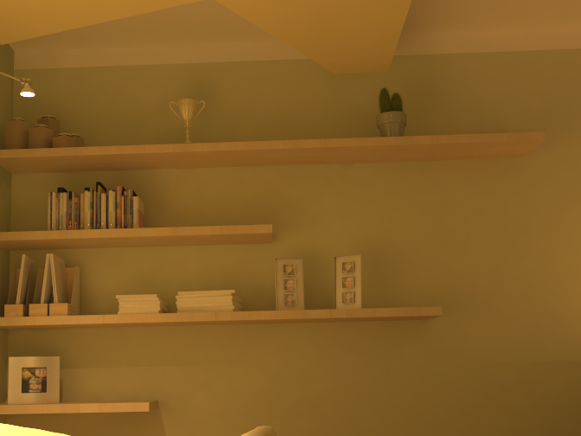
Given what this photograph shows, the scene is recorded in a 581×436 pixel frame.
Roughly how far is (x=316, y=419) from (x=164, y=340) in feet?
2.74

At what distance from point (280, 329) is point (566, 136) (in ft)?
5.70

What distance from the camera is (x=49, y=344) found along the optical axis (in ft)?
12.2

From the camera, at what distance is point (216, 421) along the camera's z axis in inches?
144

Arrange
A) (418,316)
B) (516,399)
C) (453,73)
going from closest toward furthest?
1. (418,316)
2. (516,399)
3. (453,73)

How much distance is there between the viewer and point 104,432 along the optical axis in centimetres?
363

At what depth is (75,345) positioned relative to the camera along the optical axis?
371 centimetres

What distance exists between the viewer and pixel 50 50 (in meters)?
4.01

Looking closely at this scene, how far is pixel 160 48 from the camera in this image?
13.2ft

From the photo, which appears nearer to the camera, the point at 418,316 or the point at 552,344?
the point at 418,316

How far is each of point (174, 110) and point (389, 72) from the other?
1.13m

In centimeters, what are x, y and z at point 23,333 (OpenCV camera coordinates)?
(-133, 57, 371)

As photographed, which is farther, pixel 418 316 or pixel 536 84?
pixel 536 84

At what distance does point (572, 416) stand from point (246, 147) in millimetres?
2013

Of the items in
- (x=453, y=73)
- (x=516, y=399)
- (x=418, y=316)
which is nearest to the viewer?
(x=418, y=316)

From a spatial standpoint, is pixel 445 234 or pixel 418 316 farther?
pixel 445 234

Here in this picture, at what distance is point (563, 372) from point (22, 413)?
2555 millimetres

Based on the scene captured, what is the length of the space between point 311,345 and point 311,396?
25cm

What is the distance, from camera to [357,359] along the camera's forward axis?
375cm

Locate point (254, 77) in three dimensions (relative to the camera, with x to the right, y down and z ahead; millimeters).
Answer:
(-188, -726, 4013)

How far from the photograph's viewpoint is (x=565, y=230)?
3908mm

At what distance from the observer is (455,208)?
391 cm

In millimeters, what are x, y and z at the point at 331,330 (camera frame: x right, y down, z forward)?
(201, 550, 3769)
